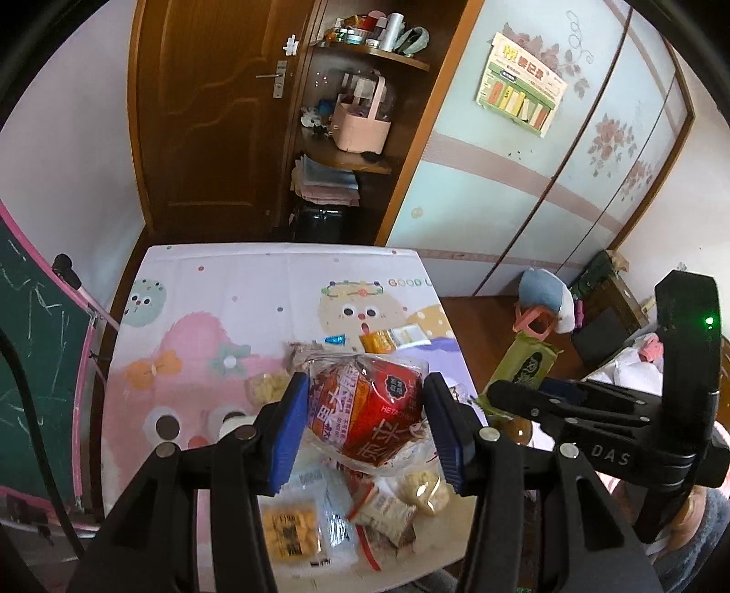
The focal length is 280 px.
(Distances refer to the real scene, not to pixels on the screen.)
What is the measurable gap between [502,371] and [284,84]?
1.365 m

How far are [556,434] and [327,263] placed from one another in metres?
0.540

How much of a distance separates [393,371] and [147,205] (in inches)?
69.38

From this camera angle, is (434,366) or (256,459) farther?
(434,366)

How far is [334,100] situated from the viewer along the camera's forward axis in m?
1.066

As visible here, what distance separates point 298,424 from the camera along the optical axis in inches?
3.73

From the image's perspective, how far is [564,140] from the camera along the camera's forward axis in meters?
0.815

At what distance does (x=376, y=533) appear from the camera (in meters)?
0.280

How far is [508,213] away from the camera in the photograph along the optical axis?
3.745 ft

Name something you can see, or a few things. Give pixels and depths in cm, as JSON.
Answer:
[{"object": "green packet", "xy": [529, 365], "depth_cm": 15.5}]

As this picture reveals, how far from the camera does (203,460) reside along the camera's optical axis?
6.4 centimetres

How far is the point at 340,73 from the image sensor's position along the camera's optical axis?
953 millimetres

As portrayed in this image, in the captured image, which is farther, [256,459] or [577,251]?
[577,251]

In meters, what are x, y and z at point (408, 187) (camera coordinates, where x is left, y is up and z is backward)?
(-0.159, 0.428, -0.909)

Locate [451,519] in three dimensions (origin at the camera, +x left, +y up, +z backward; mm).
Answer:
(-133, -317, -322)

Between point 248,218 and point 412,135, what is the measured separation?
108.9 cm

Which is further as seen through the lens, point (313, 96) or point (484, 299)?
point (484, 299)

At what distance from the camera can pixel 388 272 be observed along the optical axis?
2.028ft
